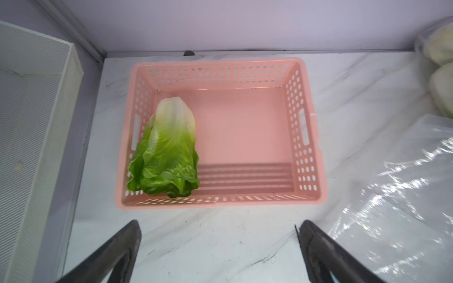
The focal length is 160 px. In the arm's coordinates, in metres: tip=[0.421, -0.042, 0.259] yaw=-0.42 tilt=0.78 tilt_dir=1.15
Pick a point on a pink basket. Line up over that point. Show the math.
Pink basket: at (220, 203)
Spot straight below the gripper: (223, 207)
Error right in the picture ≈ -0.005 m
Error up in the picture ≈ 0.006 m
Picture right, in the arm's axes = (cos(yaw), sin(yaw)) = (cos(-0.42), sin(-0.42)) = (0.913, -0.408)
Picture up, in the arm's axes = (-sin(yaw), cos(yaw)) = (0.408, 0.913)
Move = error right * picture right + error up * picture up = -0.005 * (0.913, -0.408) + 0.006 * (0.408, 0.913) = (-0.002, 0.008) m
Goal = tip + move = (0.421, -0.042) + (-0.002, 0.008) = (0.419, -0.034) m
Distance to move = sqrt((-0.002)^2 + 0.008^2) = 0.008 m
Already lined up (within 0.02 m)? 0.008 < 0.02, so yes
